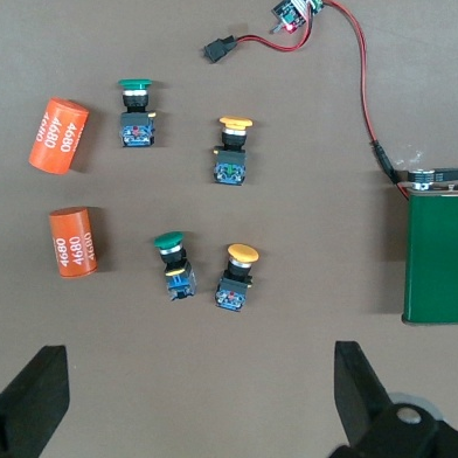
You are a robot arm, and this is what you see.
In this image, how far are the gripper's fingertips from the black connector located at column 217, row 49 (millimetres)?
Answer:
422 millimetres.
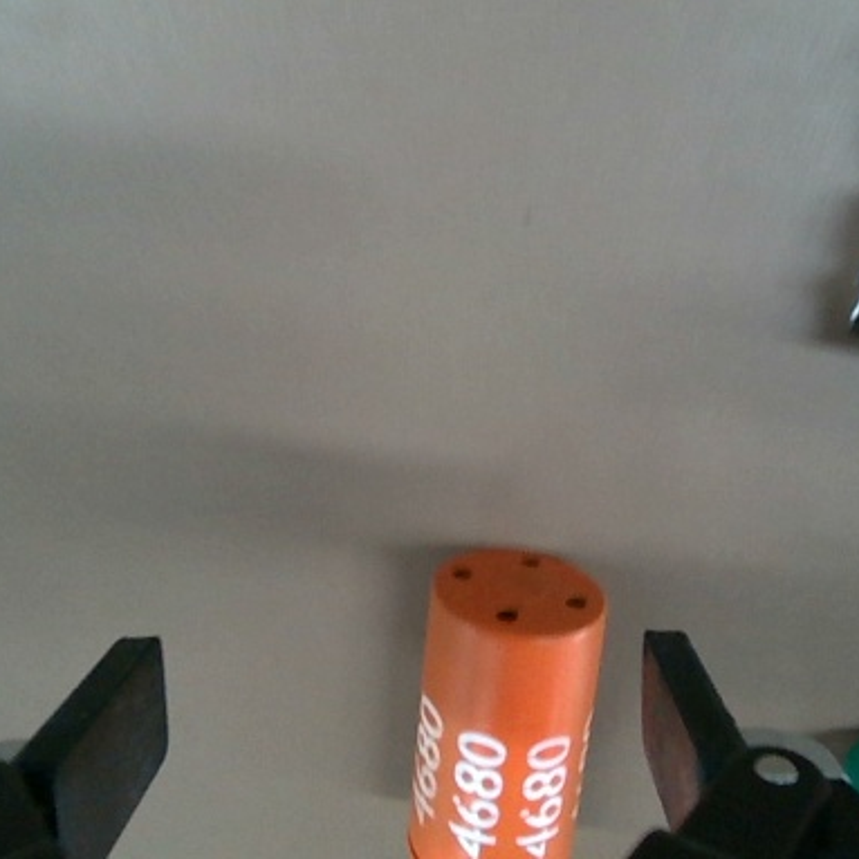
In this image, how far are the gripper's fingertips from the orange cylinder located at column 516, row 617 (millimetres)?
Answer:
51 millimetres.
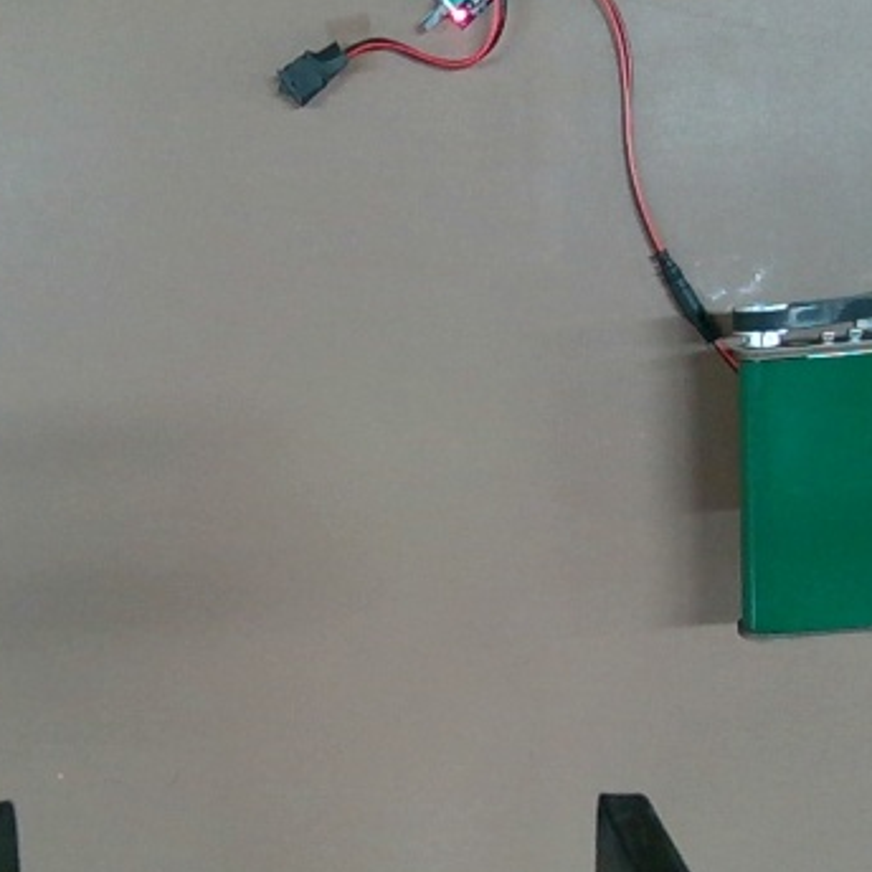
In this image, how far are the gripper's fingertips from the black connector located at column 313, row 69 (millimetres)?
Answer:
449 millimetres.
